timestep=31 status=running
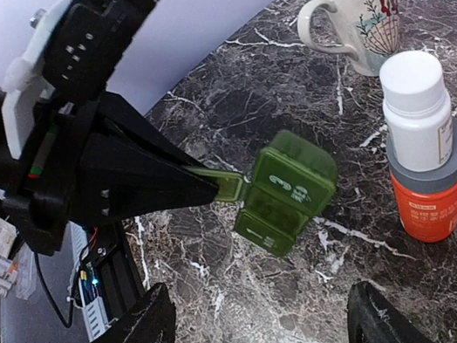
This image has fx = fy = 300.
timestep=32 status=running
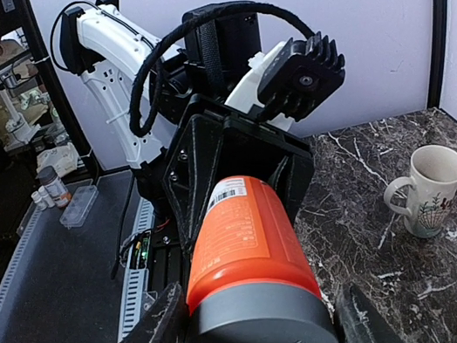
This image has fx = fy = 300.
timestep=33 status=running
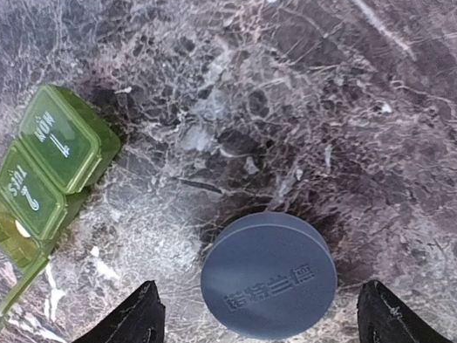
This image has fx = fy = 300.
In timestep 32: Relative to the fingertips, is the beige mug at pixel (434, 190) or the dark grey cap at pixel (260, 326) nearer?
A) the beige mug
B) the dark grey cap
B

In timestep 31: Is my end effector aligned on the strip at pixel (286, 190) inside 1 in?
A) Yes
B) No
A

